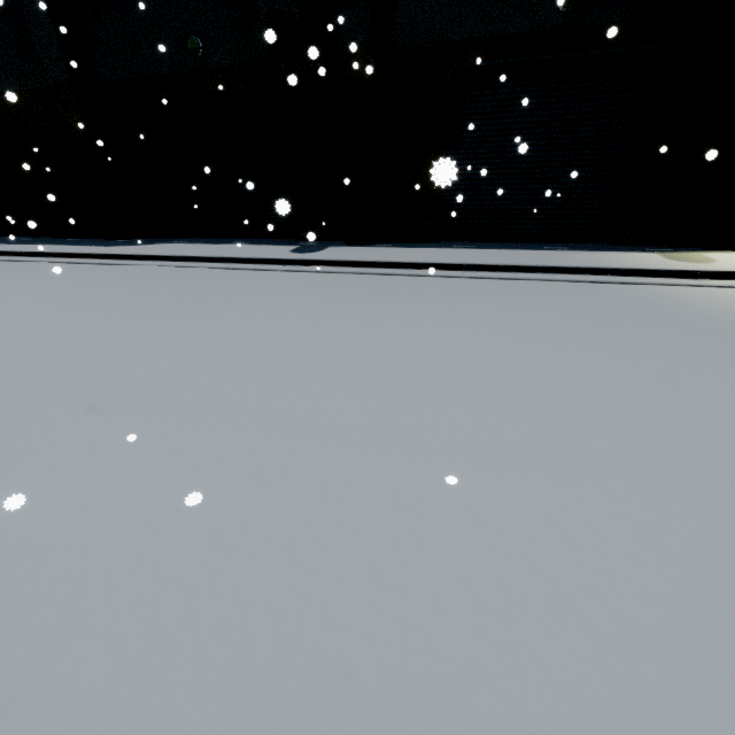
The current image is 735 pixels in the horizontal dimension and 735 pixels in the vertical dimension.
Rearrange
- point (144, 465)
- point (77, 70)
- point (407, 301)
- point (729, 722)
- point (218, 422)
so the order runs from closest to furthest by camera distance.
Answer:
point (729, 722) < point (144, 465) < point (218, 422) < point (407, 301) < point (77, 70)

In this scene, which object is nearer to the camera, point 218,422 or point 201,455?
point 201,455

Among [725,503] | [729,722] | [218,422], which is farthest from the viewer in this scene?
[218,422]

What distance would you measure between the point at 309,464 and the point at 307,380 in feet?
5.16

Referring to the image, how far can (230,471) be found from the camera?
3424mm

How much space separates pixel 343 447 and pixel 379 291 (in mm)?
5324

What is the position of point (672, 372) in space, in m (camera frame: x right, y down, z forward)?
(3.94, 0.07, 4.75)

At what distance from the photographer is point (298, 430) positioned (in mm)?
3926

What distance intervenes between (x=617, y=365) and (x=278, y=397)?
14.8ft

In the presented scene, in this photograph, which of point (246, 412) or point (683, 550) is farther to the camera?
point (246, 412)

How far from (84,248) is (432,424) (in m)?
14.7

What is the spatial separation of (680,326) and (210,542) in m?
7.40

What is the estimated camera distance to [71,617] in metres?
2.34

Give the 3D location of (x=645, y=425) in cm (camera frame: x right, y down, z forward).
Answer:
(290, 60, 383)

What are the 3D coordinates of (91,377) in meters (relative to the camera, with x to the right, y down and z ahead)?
(-3.87, 0.14, 5.14)

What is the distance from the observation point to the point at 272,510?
3.02 metres

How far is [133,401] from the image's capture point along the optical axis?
4.55 meters

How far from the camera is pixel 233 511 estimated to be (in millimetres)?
3016

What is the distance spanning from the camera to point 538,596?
236 centimetres

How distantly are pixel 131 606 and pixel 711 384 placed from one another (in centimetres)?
624

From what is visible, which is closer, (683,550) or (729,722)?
(729,722)

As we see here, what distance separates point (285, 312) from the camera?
23.7 feet

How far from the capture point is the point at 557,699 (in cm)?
190
